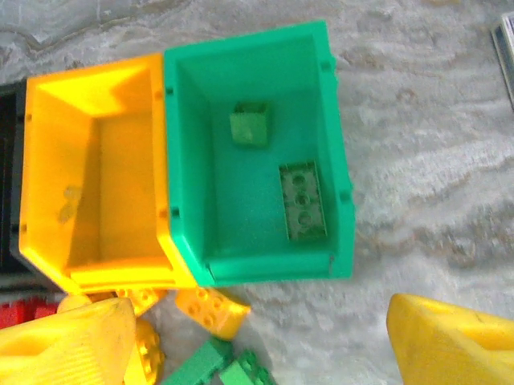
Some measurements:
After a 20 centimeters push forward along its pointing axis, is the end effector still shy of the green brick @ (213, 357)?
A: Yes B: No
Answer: B
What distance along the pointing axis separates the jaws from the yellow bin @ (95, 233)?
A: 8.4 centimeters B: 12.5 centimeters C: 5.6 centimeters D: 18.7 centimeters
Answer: D
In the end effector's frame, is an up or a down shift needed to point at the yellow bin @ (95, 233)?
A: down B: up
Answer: A
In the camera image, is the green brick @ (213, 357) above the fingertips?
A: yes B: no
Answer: B
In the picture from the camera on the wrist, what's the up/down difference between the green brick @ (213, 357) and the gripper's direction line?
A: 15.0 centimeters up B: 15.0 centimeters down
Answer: B
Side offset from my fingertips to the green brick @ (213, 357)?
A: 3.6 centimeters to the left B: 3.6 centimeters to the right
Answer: A
